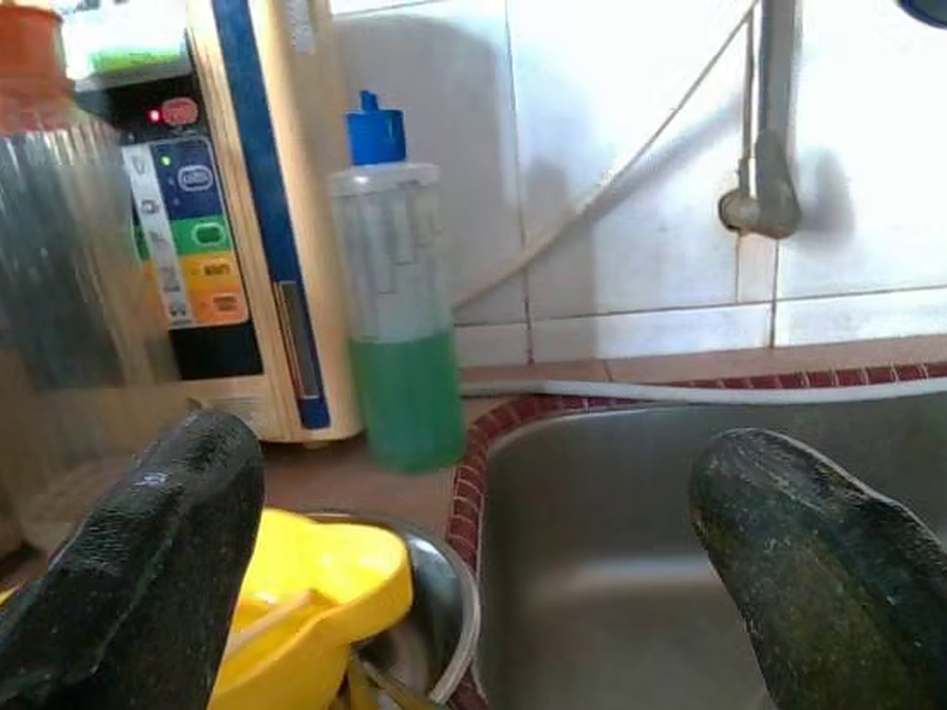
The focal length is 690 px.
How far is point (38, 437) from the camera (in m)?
0.32
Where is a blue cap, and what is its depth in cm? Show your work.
Location: (377, 136)
Edges: (371, 94), (380, 162)
Size in the image = √((380 − 371)² + (162 − 94)²) = 69 px
Real size ≈ 3.4 cm
Depth = focal length × real size ÷ size in the image = 690 × 3.4 ÷ 69 = 34.0 cm
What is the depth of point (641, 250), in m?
0.51
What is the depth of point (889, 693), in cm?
6.3
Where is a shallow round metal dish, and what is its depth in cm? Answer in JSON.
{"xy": [444, 628], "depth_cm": 23.8}
